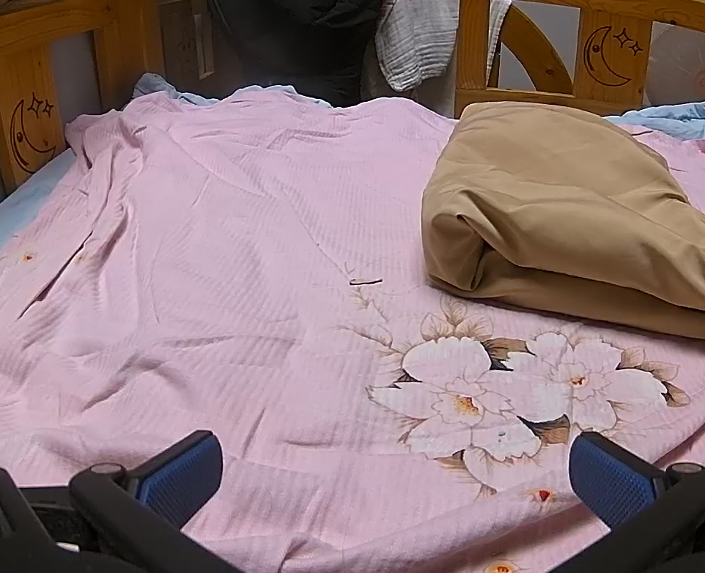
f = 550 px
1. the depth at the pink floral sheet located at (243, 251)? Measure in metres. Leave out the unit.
0.43
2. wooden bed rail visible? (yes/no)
yes
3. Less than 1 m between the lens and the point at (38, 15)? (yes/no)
yes
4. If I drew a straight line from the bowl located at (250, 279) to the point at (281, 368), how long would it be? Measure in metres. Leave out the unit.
bowl not visible
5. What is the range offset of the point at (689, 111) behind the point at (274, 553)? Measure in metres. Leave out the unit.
0.57
